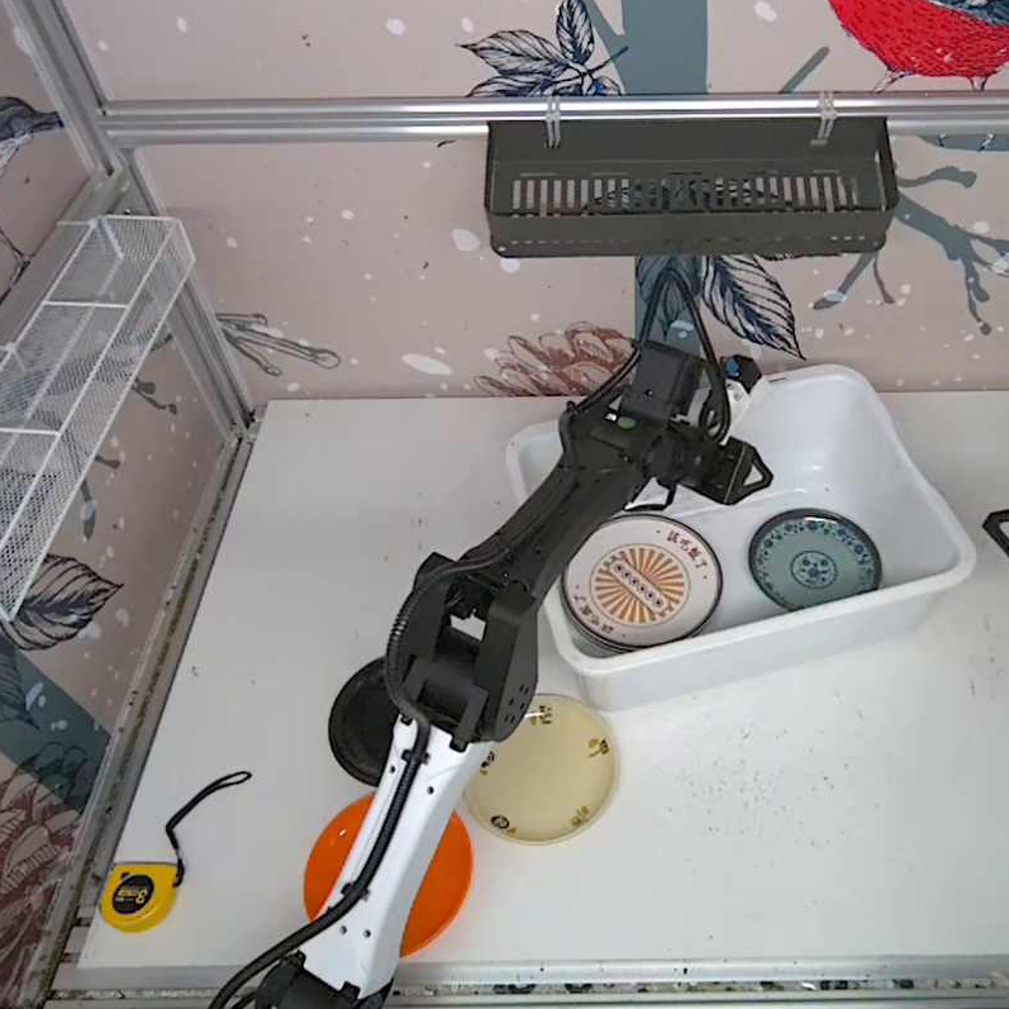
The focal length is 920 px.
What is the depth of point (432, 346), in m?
1.214
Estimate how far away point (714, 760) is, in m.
0.918
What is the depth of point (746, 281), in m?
1.148
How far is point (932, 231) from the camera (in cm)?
108.6
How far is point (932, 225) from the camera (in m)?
1.077
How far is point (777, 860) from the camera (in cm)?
85.8
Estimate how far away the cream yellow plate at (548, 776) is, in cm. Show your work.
Edges: (485, 822), (610, 730)
Physical size ≈ 14.7 cm
Size in the image = √((610 - 485)² + (822 - 730)²) = 155 px
Depth = focal length · physical size / size in the image = 920 · 14.7 / 155 = 87.3 cm
